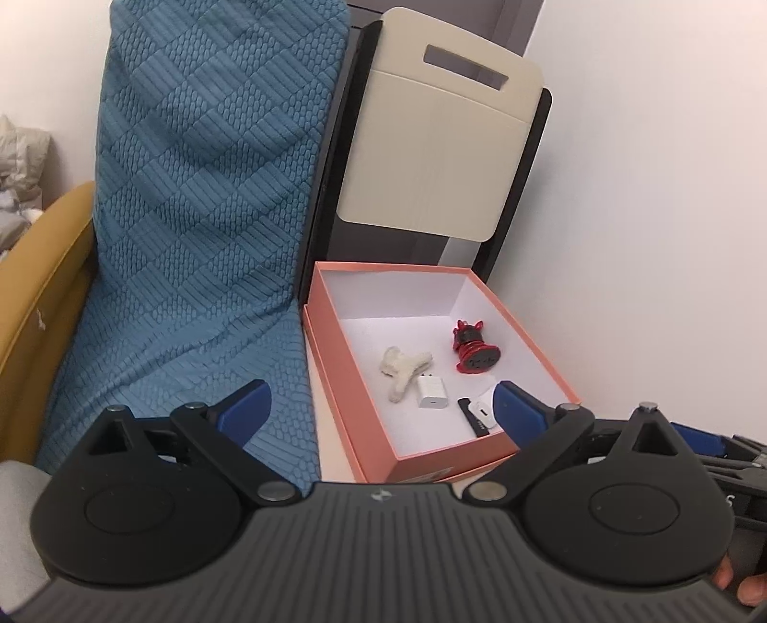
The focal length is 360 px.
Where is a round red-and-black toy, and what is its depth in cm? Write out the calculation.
Pixel: (478, 355)
Opposite edges: (476, 323), (476, 373)
Apparent size = 373 - 323 = 50 px
Actual size ≈ 8.8 cm
Distance from the camera = focal length · actual size / apparent size = 360 · 8.8 / 50 = 63.4 cm
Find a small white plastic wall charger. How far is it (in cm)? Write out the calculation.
Pixel: (432, 397)
Opposite edges: (430, 375), (433, 408)
Apparent size = √((433 - 430)² + (408 - 375)²) = 33 px
Actual size ≈ 5.3 cm
Distance from the camera = focal length · actual size / apparent size = 360 · 5.3 / 33 = 57.8 cm
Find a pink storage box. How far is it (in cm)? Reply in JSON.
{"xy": [360, 310], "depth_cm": 66.3}
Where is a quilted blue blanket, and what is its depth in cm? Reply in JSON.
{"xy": [216, 94], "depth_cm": 41.3}
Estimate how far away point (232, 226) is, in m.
0.530
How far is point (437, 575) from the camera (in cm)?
4.0
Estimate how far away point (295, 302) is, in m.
0.632
